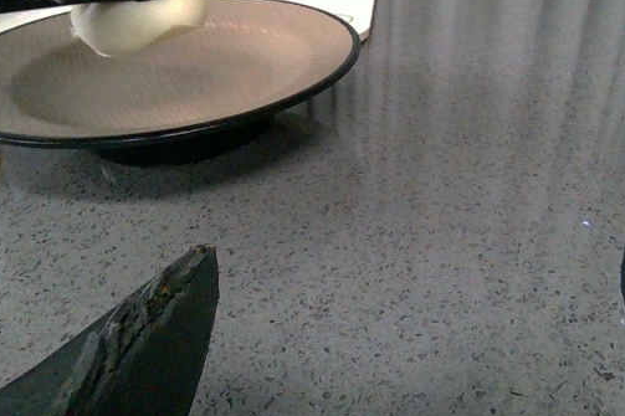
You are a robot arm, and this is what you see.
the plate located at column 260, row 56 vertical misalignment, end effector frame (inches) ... down by 1.7
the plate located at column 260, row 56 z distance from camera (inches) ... 13.3
